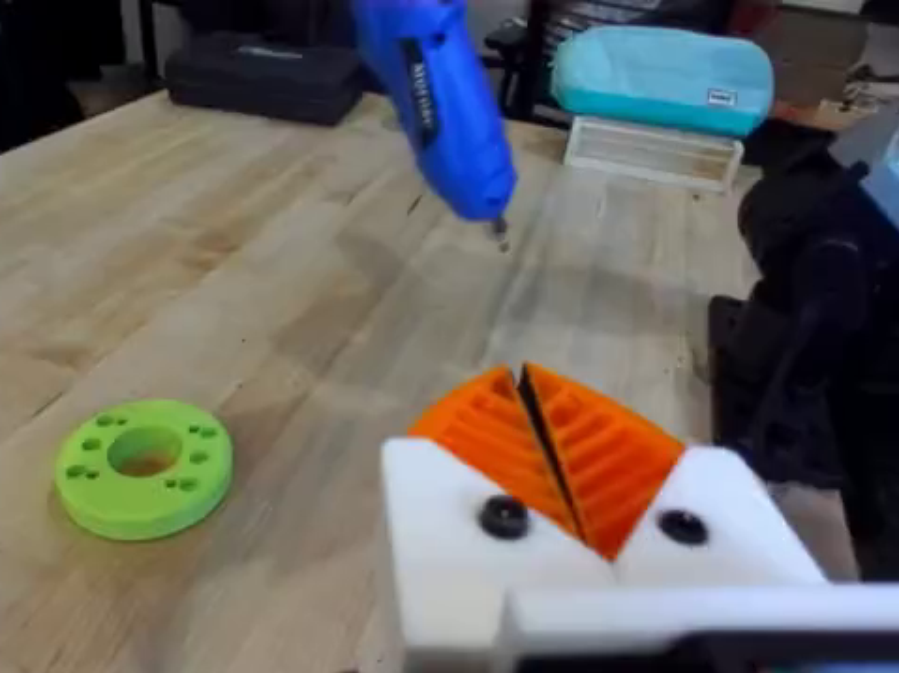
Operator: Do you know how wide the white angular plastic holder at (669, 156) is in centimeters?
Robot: ~6cm.
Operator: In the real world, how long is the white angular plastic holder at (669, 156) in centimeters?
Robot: ~19cm.
